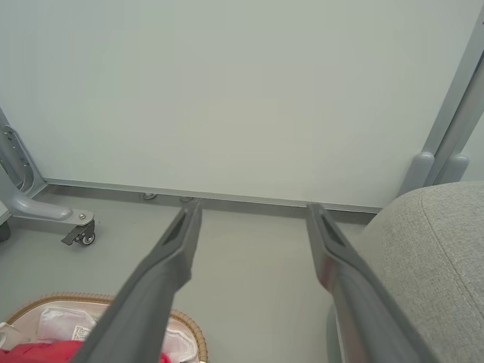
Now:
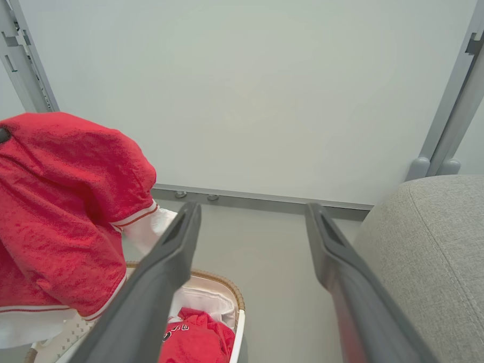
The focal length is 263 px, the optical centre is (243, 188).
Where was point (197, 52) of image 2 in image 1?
[152, 24]
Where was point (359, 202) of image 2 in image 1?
[353, 203]
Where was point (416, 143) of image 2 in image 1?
[419, 137]
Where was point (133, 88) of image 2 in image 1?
[78, 71]
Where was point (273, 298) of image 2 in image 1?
[251, 324]
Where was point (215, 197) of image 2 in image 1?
[189, 198]
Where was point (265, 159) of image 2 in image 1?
[243, 156]
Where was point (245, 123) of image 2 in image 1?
[217, 113]
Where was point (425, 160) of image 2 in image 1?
[429, 155]
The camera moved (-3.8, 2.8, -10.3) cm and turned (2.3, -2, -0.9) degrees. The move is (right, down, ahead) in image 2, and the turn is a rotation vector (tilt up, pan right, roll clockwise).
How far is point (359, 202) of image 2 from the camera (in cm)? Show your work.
In image 1: (353, 203)
Lens distortion: small
With the camera's turn undone = (353, 203) rotated by (-2.3, 2, 0.9) degrees = (364, 216)
Parallax in y = 216 - 202 = 14 px
Pixels from centre = 216 - 188 = 28 px
Depth = (focal length × move down - pixels from centre × move ahead) / parallax = (263 × 2.8 - 28 × (-10.3)) / 14 = (736.4 - (-288.4)) / 14 = 1024.8 / 14 = 73.2 cm
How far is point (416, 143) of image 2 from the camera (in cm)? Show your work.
In image 1: (419, 137)
Lens distortion: small
With the camera's turn undone = (419, 137) rotated by (-2.3, 2, 0.9) degrees = (432, 150)
Parallax in x = 432 - 416 = 16 px
Pixels from centre = 432 - 243 = 189 px
Depth = (focal length × move right - pixels from centre × move ahead) / parallax = (263 × (-3.8) - 189 × (-10.3)) / 16 = (-999.4 - (-1946.7)) / 16 = 947.3 / 16 = 59.2 cm
